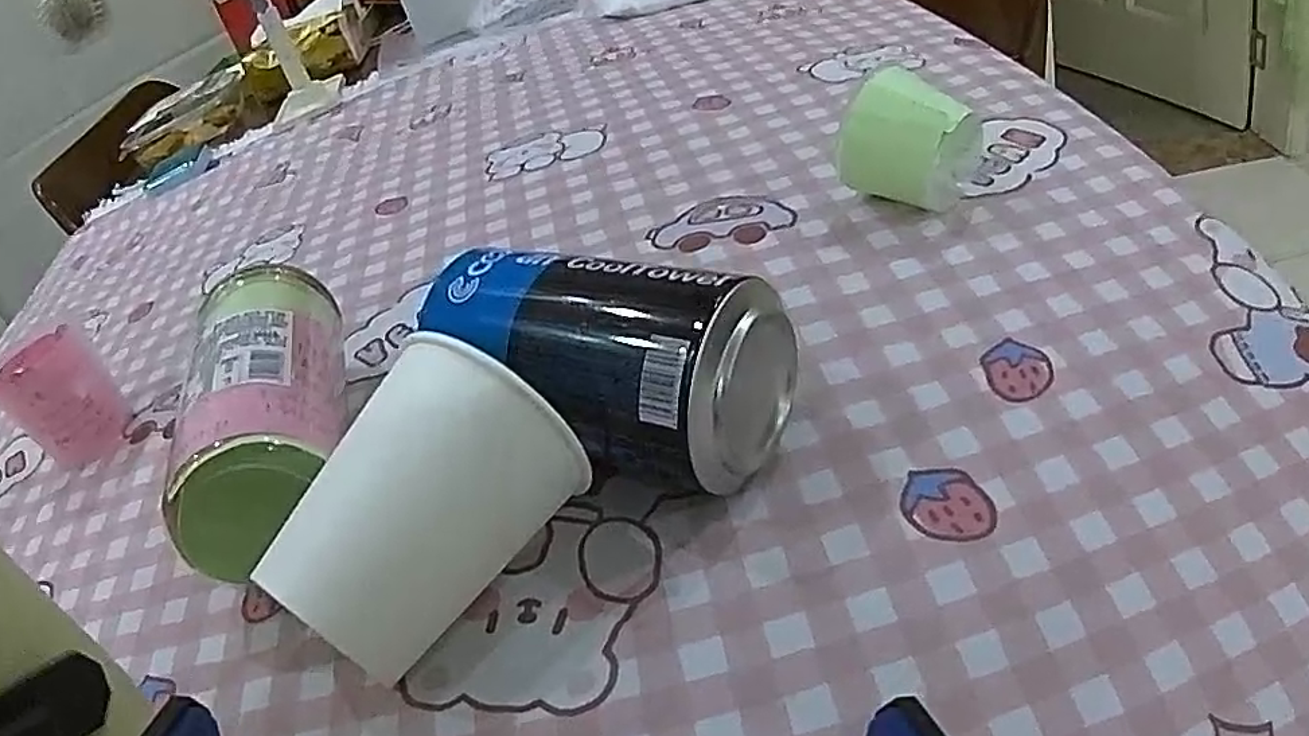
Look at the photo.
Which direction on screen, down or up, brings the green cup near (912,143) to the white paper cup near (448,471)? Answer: Down.
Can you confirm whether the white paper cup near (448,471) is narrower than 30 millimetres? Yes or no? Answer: No.
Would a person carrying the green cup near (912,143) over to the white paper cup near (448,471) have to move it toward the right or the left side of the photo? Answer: Left.
